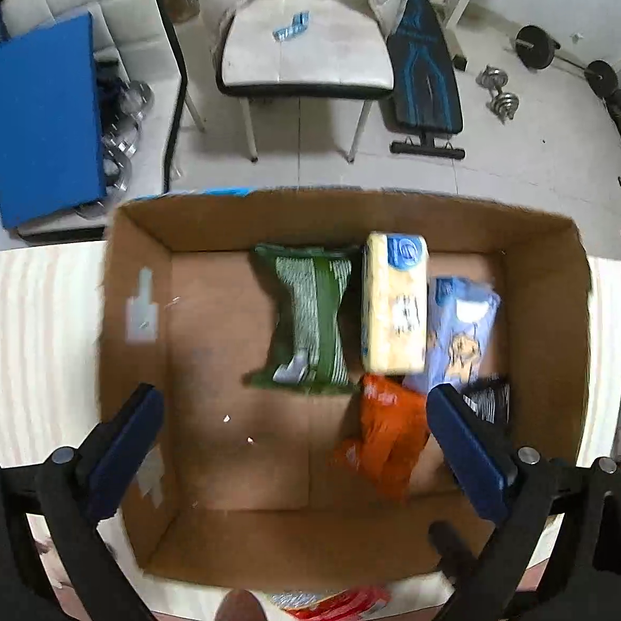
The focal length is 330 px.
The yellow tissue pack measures 4 centimeters across.
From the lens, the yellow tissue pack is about 20 centimeters away.
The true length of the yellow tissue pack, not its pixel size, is 9 centimeters.
